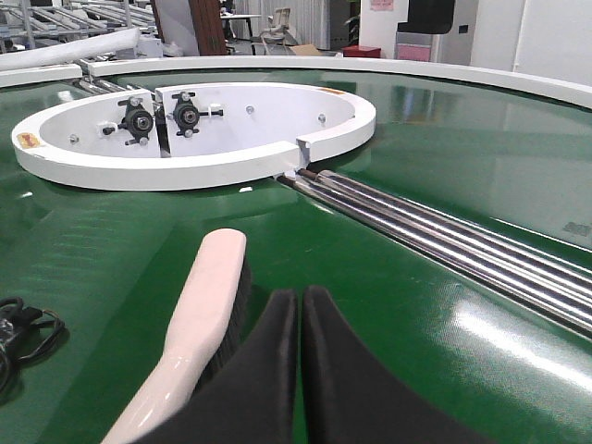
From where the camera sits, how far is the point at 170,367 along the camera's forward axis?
0.773 ft

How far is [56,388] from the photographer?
1.016 feet

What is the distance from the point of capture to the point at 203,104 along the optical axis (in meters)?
1.10

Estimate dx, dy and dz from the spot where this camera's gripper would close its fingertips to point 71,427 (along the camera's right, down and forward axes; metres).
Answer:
(-0.137, 0.105, 0.160)

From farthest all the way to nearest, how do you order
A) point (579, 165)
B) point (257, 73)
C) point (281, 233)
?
point (257, 73) → point (579, 165) → point (281, 233)

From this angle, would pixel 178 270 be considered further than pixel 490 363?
Yes

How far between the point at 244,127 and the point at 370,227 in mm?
680

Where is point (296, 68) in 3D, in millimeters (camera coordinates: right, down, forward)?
(-2, -485, 1623)

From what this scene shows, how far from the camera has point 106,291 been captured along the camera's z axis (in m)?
0.41

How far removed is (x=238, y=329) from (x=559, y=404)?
8.23 inches

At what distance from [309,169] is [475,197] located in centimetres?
23.8

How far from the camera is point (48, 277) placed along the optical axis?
1.410 feet

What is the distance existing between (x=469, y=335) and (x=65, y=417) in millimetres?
283

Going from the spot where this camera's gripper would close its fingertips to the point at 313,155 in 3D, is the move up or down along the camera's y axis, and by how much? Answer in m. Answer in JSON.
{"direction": "up", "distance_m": 0.104}

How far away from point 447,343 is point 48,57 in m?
1.84

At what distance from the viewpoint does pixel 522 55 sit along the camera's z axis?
3.11 m

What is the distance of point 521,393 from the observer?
29.6cm

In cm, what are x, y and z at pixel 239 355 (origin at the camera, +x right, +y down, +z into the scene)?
(-1.0, 2.7, 8.3)

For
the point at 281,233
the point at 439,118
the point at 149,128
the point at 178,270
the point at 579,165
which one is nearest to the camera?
the point at 178,270

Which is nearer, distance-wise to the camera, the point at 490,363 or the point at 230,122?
the point at 490,363

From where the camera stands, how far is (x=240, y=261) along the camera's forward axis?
0.35m

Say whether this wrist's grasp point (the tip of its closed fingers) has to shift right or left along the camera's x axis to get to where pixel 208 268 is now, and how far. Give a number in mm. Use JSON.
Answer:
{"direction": "left", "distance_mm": 64}

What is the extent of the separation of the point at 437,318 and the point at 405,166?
36.6 centimetres

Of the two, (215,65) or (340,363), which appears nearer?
(340,363)

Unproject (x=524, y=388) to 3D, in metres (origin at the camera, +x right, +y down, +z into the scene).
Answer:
(0.148, 0.119, 0.299)

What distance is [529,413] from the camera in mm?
282

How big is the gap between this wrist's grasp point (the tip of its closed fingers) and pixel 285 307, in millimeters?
15
